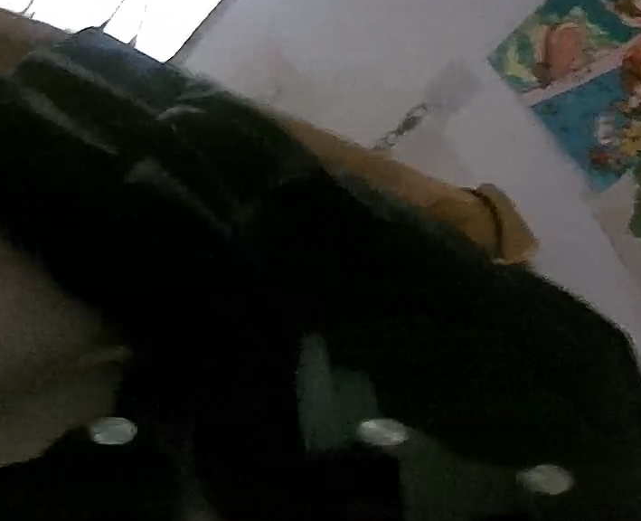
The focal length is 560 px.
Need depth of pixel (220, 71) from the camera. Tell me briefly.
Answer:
Roughly 1.095 m from the viewpoint.
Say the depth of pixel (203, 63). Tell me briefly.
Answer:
1.131 m, roughly.
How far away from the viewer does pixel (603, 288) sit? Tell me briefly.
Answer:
Looks like 0.660 m.
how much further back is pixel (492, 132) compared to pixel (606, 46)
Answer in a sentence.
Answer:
I'd say 0.106 m.
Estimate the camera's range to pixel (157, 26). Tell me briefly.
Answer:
Approximately 1.178 m.
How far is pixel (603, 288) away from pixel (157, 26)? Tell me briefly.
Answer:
Estimated: 1.085 m.
